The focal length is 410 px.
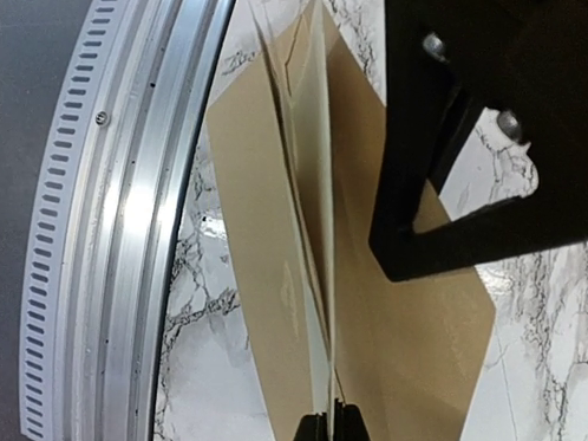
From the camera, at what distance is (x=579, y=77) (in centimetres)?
4.2

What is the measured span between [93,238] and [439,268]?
26.1cm

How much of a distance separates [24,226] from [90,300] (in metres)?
0.09

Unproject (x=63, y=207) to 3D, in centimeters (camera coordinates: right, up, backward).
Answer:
(-17.8, 1.0, -28.1)

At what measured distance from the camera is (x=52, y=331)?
277mm

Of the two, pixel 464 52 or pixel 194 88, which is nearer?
pixel 464 52

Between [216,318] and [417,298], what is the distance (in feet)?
0.62

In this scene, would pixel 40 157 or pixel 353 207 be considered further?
pixel 40 157

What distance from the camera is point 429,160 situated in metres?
0.09

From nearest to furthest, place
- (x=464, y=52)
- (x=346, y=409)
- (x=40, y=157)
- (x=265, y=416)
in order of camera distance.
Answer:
(x=464, y=52), (x=346, y=409), (x=265, y=416), (x=40, y=157)

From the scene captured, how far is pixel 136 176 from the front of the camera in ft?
0.91

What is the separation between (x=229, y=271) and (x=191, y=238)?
0.112 feet

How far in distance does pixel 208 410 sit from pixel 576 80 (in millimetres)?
288

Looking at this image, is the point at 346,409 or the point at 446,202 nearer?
the point at 346,409

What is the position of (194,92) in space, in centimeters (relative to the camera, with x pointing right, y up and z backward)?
(-7.2, 9.1, -27.9)

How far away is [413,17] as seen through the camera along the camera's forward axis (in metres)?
0.07

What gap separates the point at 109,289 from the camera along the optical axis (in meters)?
0.28

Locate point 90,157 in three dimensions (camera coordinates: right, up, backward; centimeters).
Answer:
(-15.4, 4.7, -28.1)

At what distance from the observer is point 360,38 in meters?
0.27

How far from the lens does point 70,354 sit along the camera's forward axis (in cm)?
27.5

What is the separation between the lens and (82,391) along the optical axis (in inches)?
10.74

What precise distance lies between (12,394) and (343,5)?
42.0 centimetres

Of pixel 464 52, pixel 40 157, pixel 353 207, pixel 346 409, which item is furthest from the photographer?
pixel 40 157
